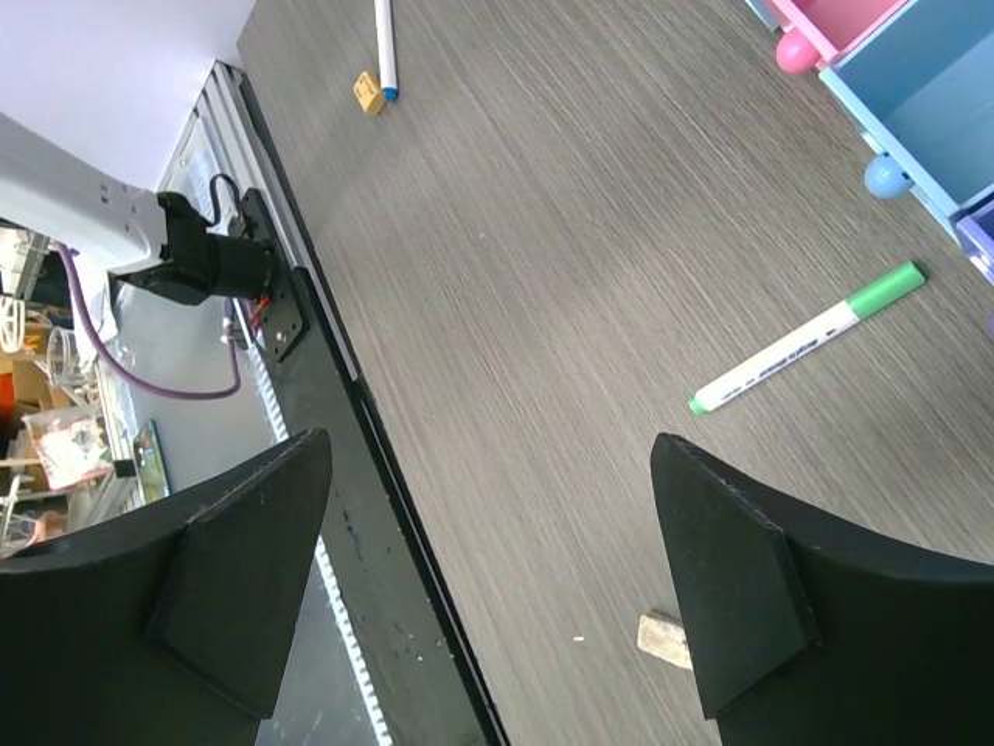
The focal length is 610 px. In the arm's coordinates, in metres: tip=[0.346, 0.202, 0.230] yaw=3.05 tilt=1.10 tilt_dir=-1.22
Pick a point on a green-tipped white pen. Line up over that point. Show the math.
Green-tipped white pen: pixel (906, 278)
Where the gripper would land: (758, 428)
Gap right in the image ≈ 0.068 m
Gap up in the image ≈ 0.069 m
Image right, in the arm's axes = (cos(yaw), sin(yaw)) = (cos(3.05), sin(3.05)) = (-0.996, 0.091)
Image up, in the arm's axes = (-sin(yaw), cos(yaw)) = (-0.091, -0.996)
Move = gap right × image right + gap up × image up = 0.068 × (-0.996, 0.091) + 0.069 × (-0.091, -0.996) = (-0.074, -0.063) m
New position = tip + move = (0.346, 0.202) + (-0.074, -0.063) = (0.272, 0.139) m
Length of the move = √((-0.074)² + (-0.063)²) = 0.097 m
Lined up already (within 0.02 m)? 0.097 ≥ 0.02, so no
